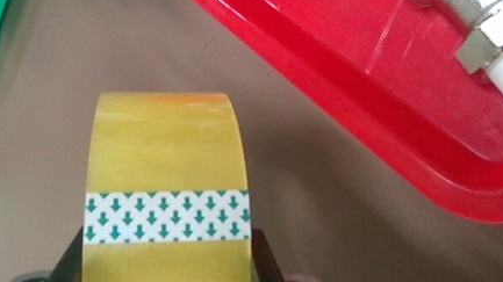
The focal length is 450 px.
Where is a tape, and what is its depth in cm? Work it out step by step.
Pixel: (167, 221)
Edge pixels: (84, 229), (250, 229)
Size in pixels = 250 - 84 = 166 px
True size ≈ 4.9 cm
Depth = focal length * true size / size in pixels = 450 * 4.9 / 166 = 13.3 cm
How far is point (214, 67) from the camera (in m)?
0.338
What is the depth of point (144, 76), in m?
0.391
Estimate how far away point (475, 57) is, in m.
0.181
